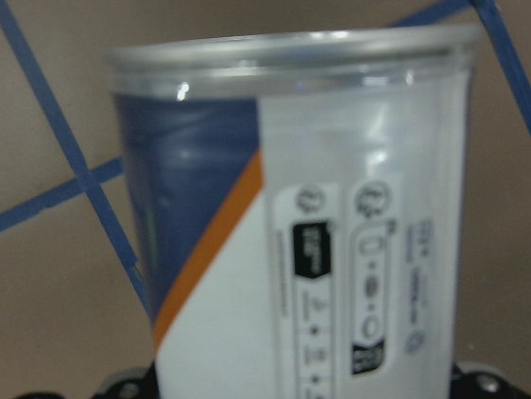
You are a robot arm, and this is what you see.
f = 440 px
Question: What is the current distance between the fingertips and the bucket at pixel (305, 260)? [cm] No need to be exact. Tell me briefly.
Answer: The Euclidean distance from the gripper fingertips to the bucket at pixel (305, 260) is 8 cm.

